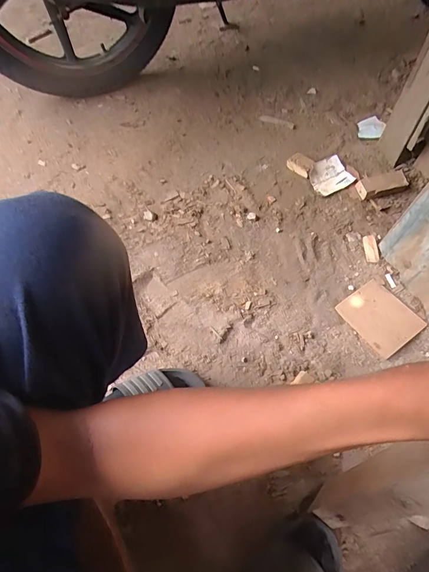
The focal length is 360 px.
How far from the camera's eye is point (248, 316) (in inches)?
28.55

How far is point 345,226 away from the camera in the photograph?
861 millimetres

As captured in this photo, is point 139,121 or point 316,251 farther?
point 139,121

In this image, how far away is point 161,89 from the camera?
1.083 metres

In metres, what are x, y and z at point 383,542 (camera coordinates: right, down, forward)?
(0.266, 0.402, 0.559)

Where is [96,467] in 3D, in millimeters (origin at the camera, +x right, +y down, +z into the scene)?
(-80, 124, 242)

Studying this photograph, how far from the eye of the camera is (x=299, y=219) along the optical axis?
0.873m

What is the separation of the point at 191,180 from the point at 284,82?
19.71 inches

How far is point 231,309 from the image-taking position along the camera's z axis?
735 mm

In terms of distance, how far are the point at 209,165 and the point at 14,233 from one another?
0.775 metres

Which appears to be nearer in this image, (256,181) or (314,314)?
(314,314)

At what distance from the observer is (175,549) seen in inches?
21.90

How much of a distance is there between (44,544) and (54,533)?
0.012 metres

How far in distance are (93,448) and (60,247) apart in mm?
139

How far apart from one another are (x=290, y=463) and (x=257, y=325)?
51.1cm

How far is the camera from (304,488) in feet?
1.897

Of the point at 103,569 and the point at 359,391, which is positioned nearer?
the point at 359,391

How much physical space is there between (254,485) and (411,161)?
83.9 centimetres

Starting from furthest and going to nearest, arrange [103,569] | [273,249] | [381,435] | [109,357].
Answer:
1. [273,249]
2. [103,569]
3. [109,357]
4. [381,435]

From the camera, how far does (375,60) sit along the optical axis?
1161 millimetres

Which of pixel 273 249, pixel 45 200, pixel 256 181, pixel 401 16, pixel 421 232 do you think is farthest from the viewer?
pixel 401 16

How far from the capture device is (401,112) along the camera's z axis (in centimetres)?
84.0

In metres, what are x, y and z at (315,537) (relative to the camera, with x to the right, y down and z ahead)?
(0.144, 0.358, 0.508)
